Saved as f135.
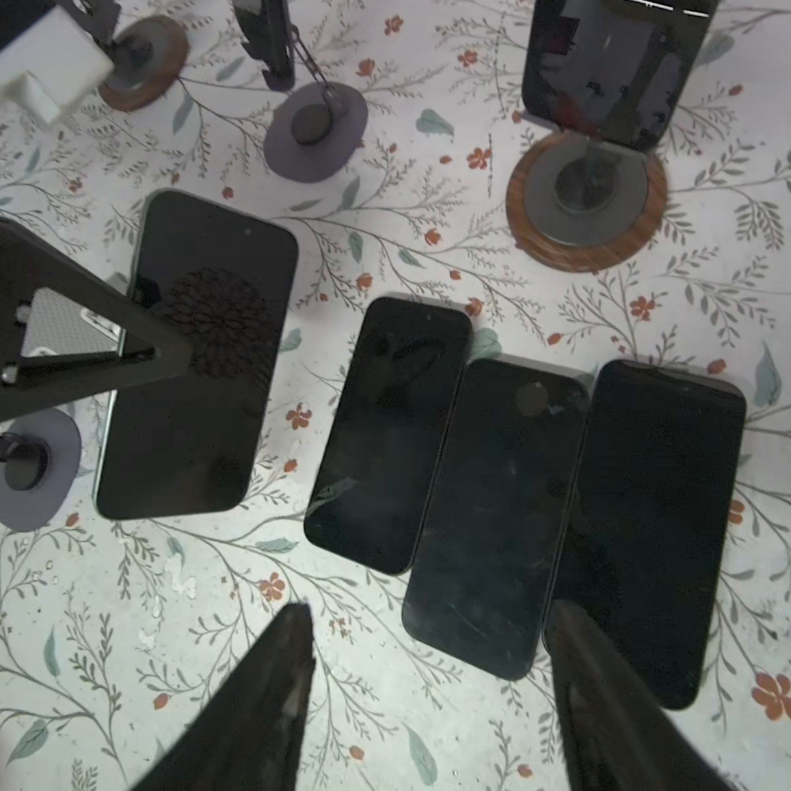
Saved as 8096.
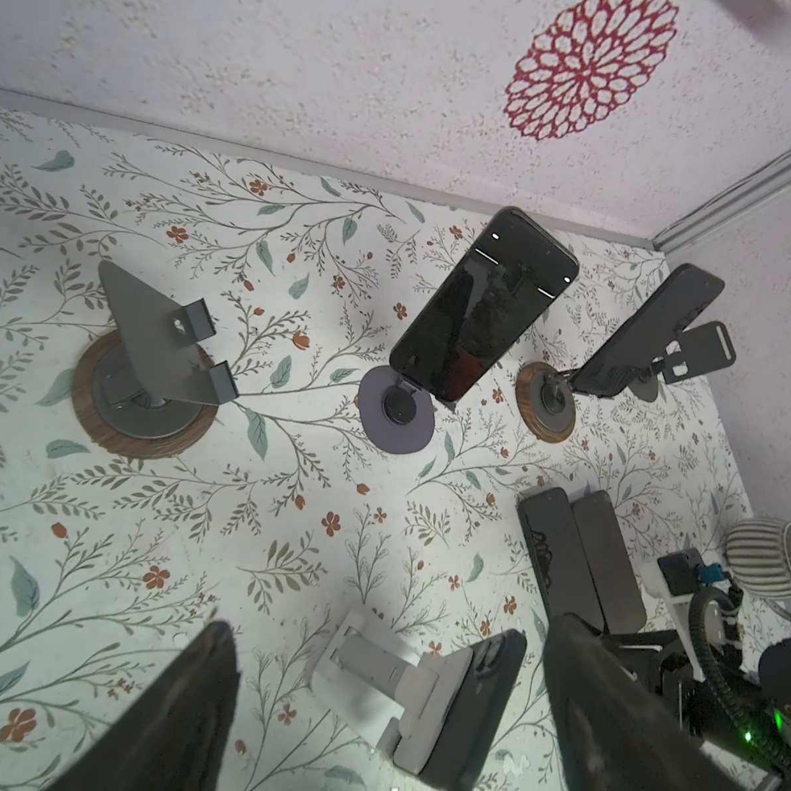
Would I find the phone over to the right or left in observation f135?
Right.
